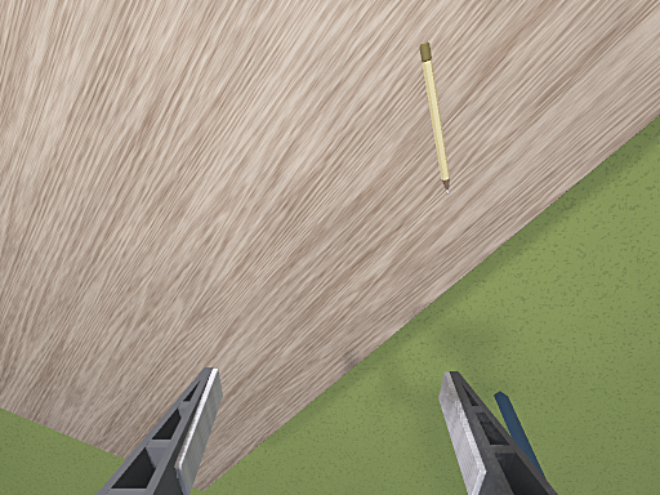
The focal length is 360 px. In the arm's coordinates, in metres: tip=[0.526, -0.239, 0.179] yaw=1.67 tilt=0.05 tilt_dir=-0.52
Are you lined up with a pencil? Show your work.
Pencil: at (435, 112)
Spot straight below the gripper: (340, 180)
Error right in the picture ≈ 0.072 m
Error up in the picture ≈ 0.057 m
Picture right, in the arm's axes = (cos(yaw), sin(yaw)) = (cos(1.67), sin(1.67)) = (-0.099, 0.995)
Picture up, in the arm's axes = (-sin(yaw), cos(yaw)) = (-0.995, -0.099)
Move = error right × picture right + error up × picture up = 0.072 × (-0.099, 0.995) + 0.057 × (-0.995, -0.099) = (-0.064, 0.066) m
New position = tip + move = (0.526, -0.239) + (-0.064, 0.066) = (0.462, -0.173) m
Distance to move = √((-0.064)² + 0.066²) = 0.092 m
Lined up (within 0.02 m)? 0.092 ≥ 0.02, so no
